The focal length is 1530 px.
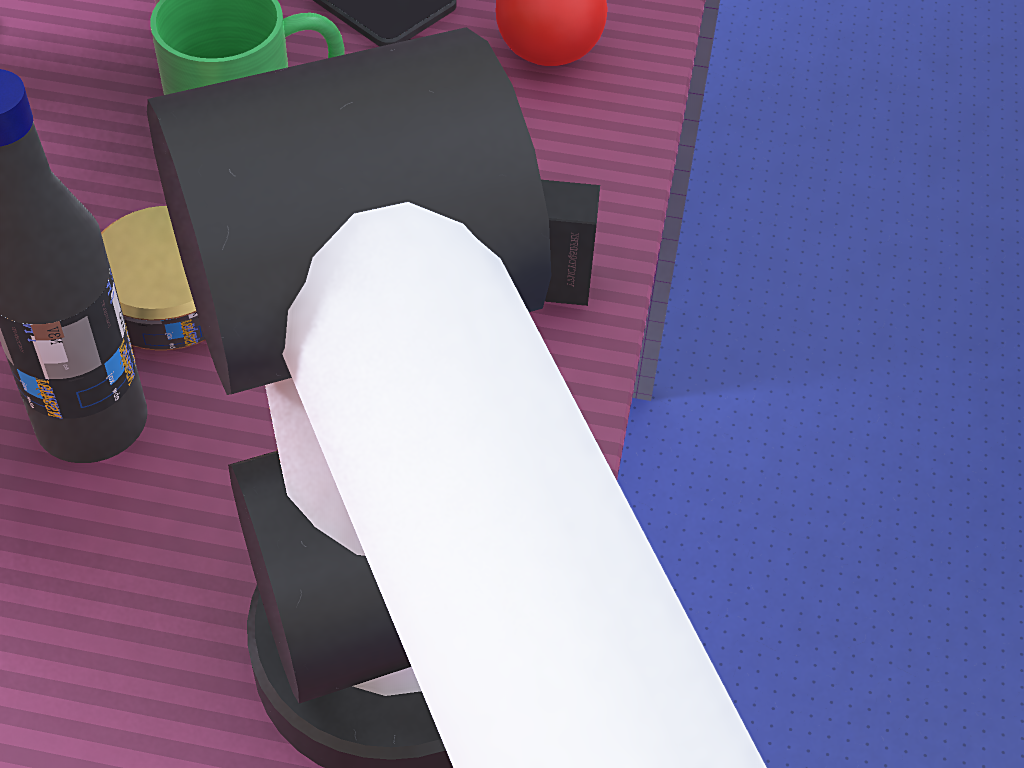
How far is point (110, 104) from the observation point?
3.195 feet

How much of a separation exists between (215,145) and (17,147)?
0.200 meters

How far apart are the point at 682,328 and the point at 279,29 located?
1104 mm

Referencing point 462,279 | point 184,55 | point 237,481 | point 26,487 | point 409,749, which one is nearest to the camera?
point 462,279

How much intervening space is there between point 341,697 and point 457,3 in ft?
1.755

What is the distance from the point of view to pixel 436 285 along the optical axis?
482 millimetres

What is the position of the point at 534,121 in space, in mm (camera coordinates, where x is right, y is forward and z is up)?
(14, 977, 167)

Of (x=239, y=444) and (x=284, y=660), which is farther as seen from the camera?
(x=239, y=444)

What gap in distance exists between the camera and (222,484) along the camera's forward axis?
80.2 cm

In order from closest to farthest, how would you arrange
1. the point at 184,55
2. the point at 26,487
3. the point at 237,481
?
the point at 237,481, the point at 26,487, the point at 184,55

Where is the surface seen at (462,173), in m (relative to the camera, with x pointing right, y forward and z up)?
(-0.016, 0.503, 0.069)

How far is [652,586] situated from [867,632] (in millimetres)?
1291

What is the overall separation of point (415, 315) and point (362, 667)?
0.688ft

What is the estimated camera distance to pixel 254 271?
1.604 feet

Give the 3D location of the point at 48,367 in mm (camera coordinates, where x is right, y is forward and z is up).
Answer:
(-224, 742, 8)

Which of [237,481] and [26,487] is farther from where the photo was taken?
[26,487]

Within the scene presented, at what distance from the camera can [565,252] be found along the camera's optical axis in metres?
0.850

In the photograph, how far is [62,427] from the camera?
78.2 centimetres

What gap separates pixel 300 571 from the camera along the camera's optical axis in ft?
1.988

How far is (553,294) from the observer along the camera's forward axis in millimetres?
879

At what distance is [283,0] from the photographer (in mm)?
1041

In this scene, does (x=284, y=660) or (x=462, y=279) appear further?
(x=284, y=660)

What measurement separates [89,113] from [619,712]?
68.4cm
